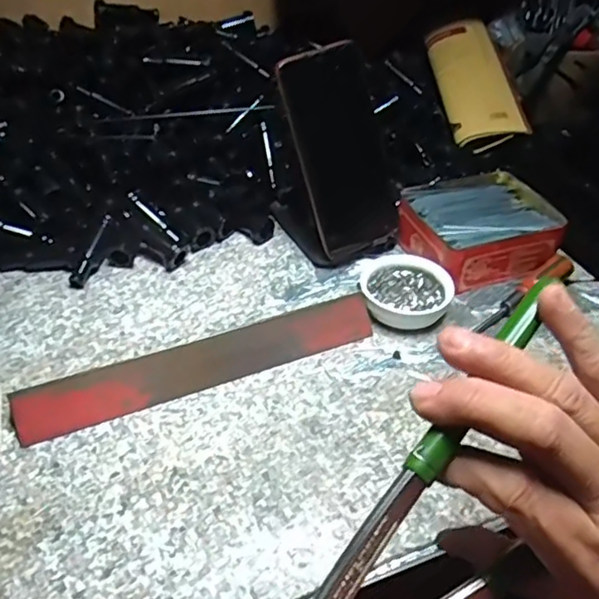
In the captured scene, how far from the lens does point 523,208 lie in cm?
57.2

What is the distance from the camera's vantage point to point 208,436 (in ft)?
1.330

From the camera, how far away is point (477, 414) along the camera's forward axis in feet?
0.685

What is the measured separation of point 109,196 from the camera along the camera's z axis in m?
0.579

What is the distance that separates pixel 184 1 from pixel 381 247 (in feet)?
1.252

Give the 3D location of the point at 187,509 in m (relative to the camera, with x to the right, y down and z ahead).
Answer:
(-0.067, 0.126, 0.366)

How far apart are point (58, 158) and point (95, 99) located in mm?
80

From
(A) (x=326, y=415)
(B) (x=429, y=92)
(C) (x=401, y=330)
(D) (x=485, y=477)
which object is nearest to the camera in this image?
(D) (x=485, y=477)

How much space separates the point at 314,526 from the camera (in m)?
0.358

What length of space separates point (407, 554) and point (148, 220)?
0.358 m

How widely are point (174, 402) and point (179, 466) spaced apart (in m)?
0.054

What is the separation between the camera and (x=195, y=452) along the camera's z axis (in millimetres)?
396

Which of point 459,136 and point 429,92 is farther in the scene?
point 429,92

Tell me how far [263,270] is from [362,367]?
0.140 metres

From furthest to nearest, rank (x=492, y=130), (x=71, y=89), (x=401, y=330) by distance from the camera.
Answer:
(x=492, y=130), (x=71, y=89), (x=401, y=330)

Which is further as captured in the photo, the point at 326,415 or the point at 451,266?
the point at 451,266

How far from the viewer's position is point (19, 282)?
525 mm

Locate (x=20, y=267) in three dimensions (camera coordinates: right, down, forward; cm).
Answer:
(-24.4, -2.8, 53.4)

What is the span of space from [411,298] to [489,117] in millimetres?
294

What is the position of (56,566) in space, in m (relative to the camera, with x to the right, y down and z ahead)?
(-0.134, 0.147, 0.337)

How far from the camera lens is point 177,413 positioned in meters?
0.420

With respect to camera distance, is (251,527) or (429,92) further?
(429,92)

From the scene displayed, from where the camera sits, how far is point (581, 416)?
212 mm
